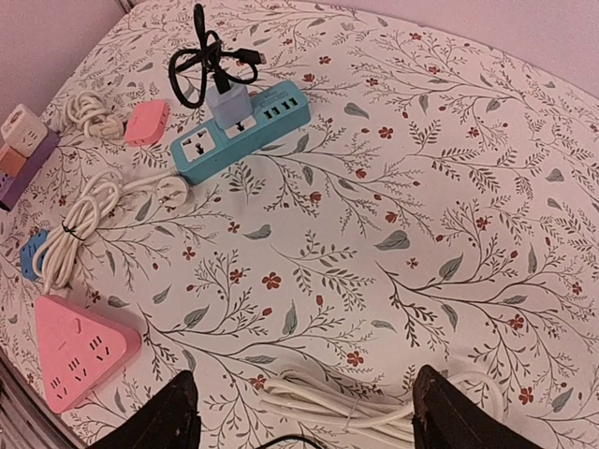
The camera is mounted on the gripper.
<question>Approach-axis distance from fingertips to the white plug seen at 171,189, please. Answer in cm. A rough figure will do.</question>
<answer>24</answer>
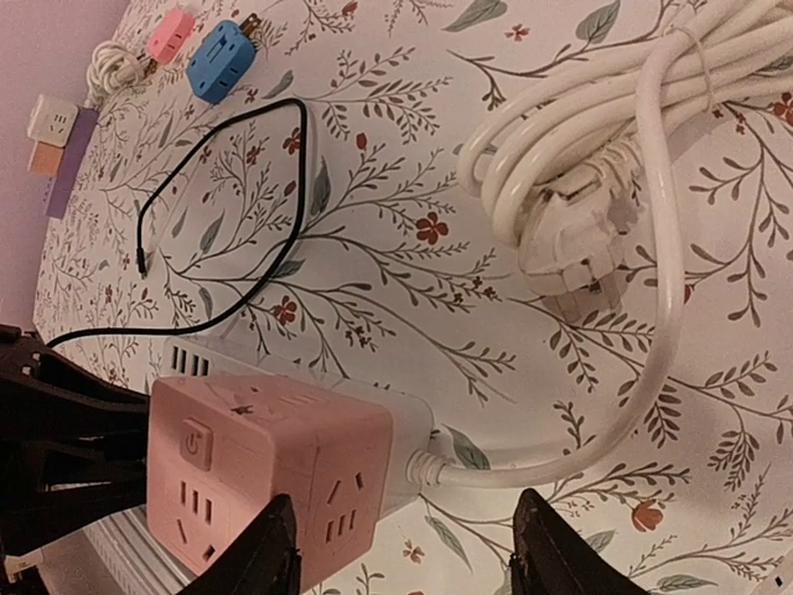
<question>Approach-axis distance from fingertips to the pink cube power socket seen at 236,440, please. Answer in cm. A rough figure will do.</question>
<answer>1</answer>
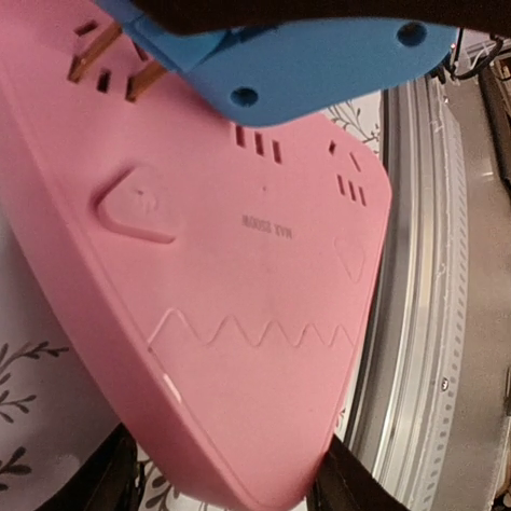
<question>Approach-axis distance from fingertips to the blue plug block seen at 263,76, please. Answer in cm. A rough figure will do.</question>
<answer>1</answer>
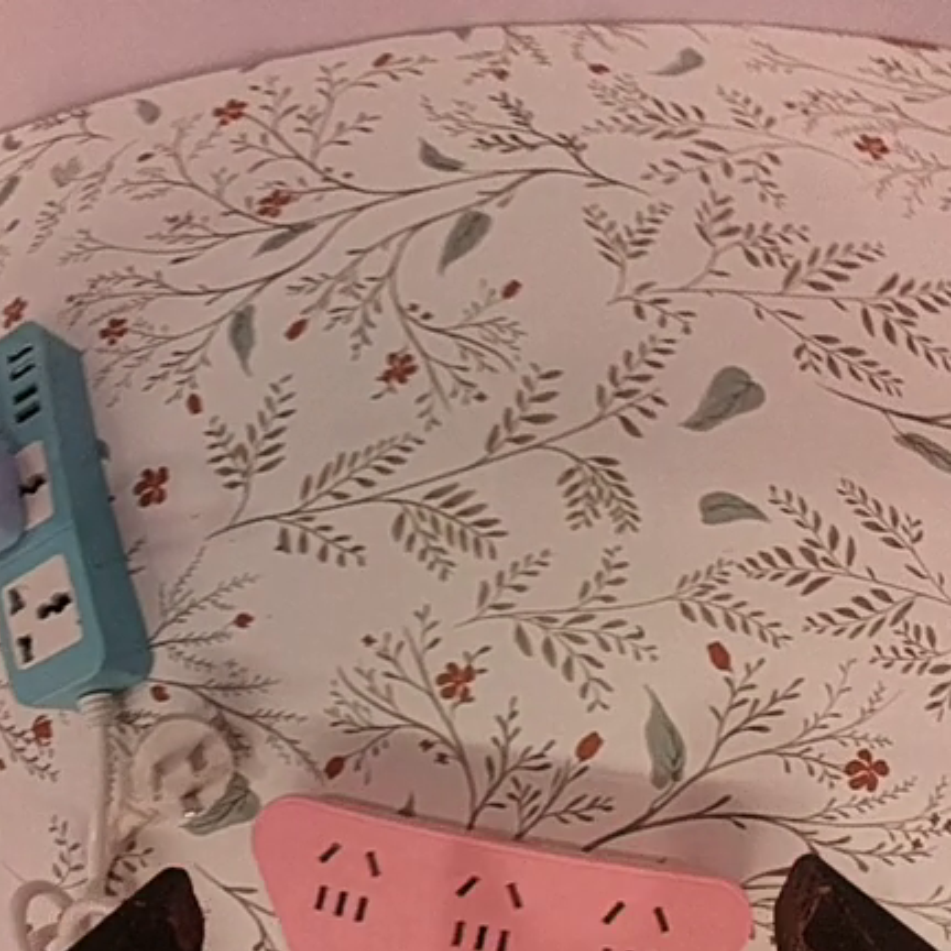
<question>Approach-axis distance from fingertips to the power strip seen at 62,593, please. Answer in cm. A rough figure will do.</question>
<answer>14</answer>
